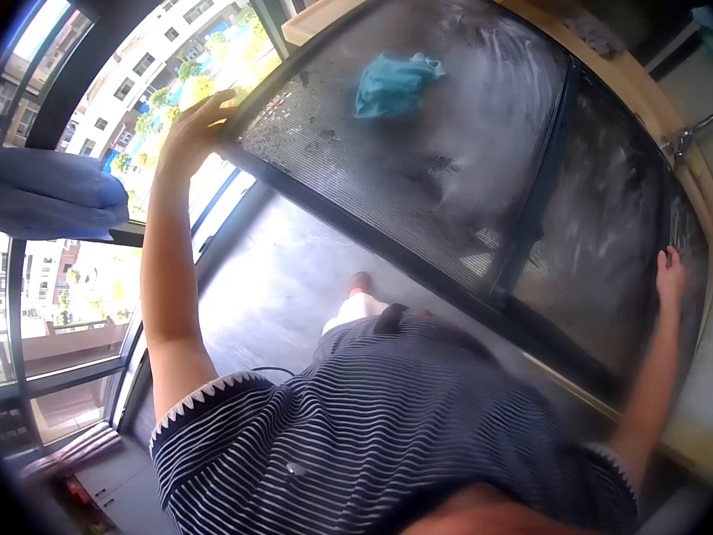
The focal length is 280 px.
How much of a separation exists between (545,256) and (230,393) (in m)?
0.35

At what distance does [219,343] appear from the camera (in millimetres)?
1333

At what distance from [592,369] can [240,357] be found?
1.41 metres

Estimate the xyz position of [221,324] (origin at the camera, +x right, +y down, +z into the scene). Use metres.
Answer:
(-0.739, 0.315, 1.356)

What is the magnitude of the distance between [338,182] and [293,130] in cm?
8.8

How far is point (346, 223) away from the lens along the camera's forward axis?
27.0 centimetres

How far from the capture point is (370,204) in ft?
0.89

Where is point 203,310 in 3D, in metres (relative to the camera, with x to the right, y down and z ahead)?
(-0.854, 0.244, 1.352)

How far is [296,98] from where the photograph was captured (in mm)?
284

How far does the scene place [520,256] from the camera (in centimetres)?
26.8

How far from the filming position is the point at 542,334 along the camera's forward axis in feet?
0.82

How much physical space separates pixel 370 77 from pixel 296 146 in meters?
0.11

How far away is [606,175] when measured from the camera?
290 mm

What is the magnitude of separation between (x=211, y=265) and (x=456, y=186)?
4.309 ft

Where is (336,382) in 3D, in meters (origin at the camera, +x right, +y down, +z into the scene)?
(-0.017, 0.095, 0.214)

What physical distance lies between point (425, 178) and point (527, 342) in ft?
0.71

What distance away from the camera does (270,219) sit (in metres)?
1.24

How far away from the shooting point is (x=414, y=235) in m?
0.27
